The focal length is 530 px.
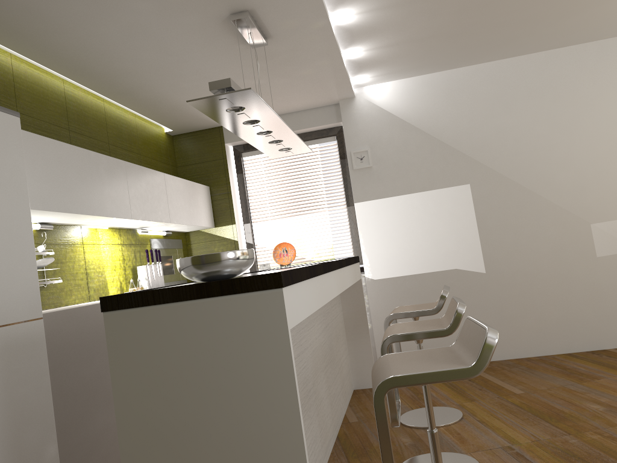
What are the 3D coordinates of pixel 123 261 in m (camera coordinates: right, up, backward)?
(-1.49, -0.24, -4.30)

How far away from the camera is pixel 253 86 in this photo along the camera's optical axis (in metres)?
4.49

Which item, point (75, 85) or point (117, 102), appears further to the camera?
point (117, 102)

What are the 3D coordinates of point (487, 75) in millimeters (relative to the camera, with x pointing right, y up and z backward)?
(1677, 1463, -5000)

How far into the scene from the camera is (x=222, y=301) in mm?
1796

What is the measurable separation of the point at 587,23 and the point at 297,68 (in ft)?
7.93

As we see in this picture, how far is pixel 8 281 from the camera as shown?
7.90 ft

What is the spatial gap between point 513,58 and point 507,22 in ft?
3.07

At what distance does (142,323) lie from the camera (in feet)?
6.05

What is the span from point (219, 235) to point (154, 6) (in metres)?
2.89

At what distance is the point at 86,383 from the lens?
2.85 meters

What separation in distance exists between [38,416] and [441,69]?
4290mm

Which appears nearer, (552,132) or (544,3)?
(544,3)

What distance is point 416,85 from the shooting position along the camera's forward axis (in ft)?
16.8

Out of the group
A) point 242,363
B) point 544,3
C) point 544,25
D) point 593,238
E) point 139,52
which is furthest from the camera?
point 593,238

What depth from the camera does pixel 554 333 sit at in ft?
15.9

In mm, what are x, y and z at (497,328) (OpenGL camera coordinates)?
(1740, -891, -4923)

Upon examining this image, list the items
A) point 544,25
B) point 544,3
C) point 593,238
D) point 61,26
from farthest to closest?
point 593,238 → point 544,25 → point 544,3 → point 61,26

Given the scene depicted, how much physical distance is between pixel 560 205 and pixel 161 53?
11.9 feet

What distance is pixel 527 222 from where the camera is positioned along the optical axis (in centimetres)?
490

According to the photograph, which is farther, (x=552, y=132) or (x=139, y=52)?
(x=552, y=132)

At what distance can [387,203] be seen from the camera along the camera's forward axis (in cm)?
513

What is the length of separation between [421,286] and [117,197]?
9.34 ft
